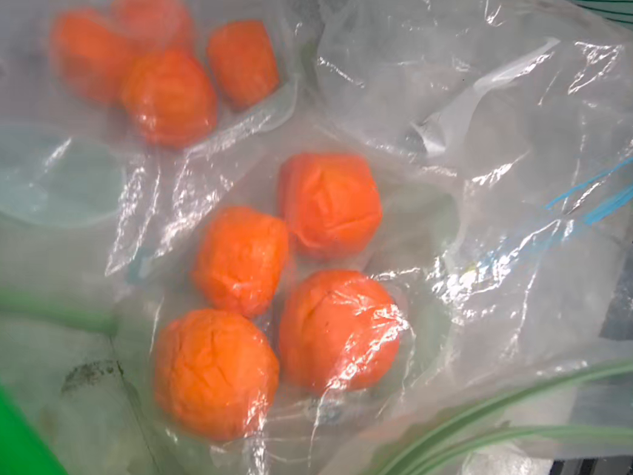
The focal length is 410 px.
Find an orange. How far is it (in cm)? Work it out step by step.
Location: (341, 326)
Endpoints: (283, 313), (397, 352)
Apparent size = sqrt((397 - 283)^2 + (352 - 313)^2) = 120 px
Real size ≈ 7.3 cm
Distance = focal length * real size / apparent size = 410 * 7.3 / 120 = 24.9 cm
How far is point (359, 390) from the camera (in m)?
0.247
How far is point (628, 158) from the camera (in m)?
0.393
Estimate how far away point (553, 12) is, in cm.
49.3
